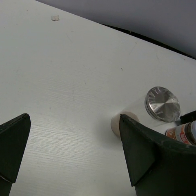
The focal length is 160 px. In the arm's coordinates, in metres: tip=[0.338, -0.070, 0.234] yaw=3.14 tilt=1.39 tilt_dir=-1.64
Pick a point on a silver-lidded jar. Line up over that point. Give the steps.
Silver-lidded jar: at (162, 104)
Spot straight below the gripper: (44, 154)
Error right in the image ≈ 0.176 m
Error up in the image ≈ 0.069 m
Image right, in the arm's axes = (cos(yaw), sin(yaw)) = (cos(3.14), sin(3.14)) = (-1.000, 0.002)
Image up, in the arm's axes = (-sin(yaw), cos(yaw)) = (-0.002, -1.000)
Move = error right · image right + error up · image up = 0.176 · (-1.000, 0.002) + 0.069 · (-0.002, -1.000) = (-0.176, -0.069) m
Target = tip + move = (0.338, -0.070) + (-0.176, -0.069) = (0.162, -0.139) m
Length of the move = √((-0.176)² + (-0.069)²) = 0.189 m
Lined up before the move (within 0.02 m)? 0.189 ≥ 0.02, so no
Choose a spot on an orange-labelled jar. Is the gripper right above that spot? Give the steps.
Orange-labelled jar: at (192, 132)
Spot straight below the gripper: (44, 154)
Error right in the image ≈ 0.315 m
Error up in the image ≈ 0.049 m
Image right, in the arm's axes = (cos(yaw), sin(yaw)) = (cos(3.14), sin(3.14)) = (-1.000, 0.002)
Image up, in the arm's axes = (-sin(yaw), cos(yaw)) = (-0.002, -1.000)
Move = error right · image right + error up · image up = 0.315 · (-1.000, 0.002) + 0.049 · (-0.002, -1.000) = (-0.315, -0.048) m
Target = tip + move = (0.338, -0.070) + (-0.315, -0.048) = (0.023, -0.118) m
Length of the move = √((-0.315)² + (-0.048)²) = 0.319 m
Lined up (within 0.02 m)? 0.319 ≥ 0.02, so no
